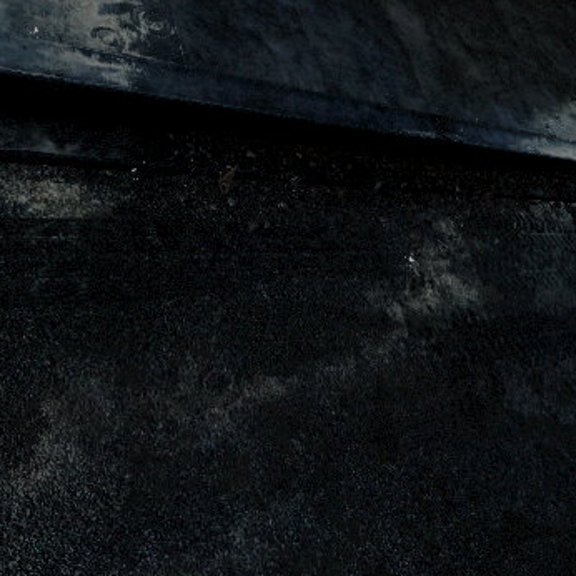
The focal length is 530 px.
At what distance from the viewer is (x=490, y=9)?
6.98m

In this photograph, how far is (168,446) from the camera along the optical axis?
9.30 ft

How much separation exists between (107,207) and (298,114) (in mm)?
1638

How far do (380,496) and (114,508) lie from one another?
154 centimetres

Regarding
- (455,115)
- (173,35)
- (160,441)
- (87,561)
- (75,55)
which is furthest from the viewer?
(455,115)

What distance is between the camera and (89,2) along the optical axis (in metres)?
3.53

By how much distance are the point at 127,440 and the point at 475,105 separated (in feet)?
15.7

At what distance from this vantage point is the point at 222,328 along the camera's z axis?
3.26 meters

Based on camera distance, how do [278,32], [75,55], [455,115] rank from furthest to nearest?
[455,115]
[278,32]
[75,55]

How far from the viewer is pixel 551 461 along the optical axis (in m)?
4.09

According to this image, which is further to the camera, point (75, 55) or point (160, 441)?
point (75, 55)

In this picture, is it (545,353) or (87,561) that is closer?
(87,561)

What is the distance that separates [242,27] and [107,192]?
75.2 inches

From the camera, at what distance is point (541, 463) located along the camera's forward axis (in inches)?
159

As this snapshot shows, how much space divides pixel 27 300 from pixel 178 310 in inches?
31.0

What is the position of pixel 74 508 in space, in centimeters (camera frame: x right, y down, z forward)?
(-96, 98, 253)

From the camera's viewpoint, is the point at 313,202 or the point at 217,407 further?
the point at 313,202

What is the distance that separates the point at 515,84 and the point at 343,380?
190 inches

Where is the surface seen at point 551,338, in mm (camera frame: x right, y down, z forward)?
(2415, 448, 4783)

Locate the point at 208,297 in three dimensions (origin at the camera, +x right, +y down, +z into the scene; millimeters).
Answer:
(-478, 42, 3310)

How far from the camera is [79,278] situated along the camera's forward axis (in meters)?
2.98

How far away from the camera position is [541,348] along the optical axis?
15.3 feet

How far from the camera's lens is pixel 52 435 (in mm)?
2614
